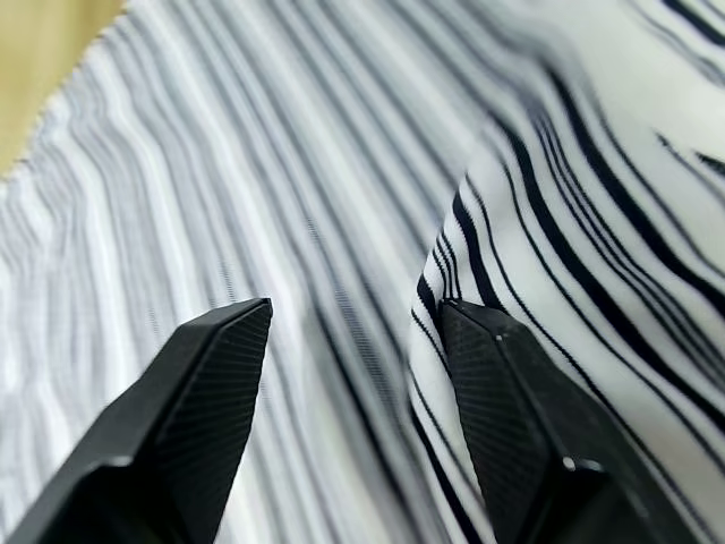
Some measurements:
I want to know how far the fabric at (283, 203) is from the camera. From where the picture was taken, the fabric at (283, 203) is about 12.8 centimetres away.
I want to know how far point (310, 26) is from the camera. From where the picture was taken, point (310, 26) is about 14.3 centimetres away.
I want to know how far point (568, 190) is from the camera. From where the picture was taken, point (568, 190) is about 8.8 centimetres away.
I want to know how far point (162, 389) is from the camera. From where the picture was taken, point (162, 389) is about 5.6 centimetres away.
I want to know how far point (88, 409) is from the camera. From where the picture was taken, point (88, 409) is about 13.3 centimetres away.
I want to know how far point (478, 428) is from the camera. From where the picture was taken, point (478, 428) is about 7.3 centimetres away.
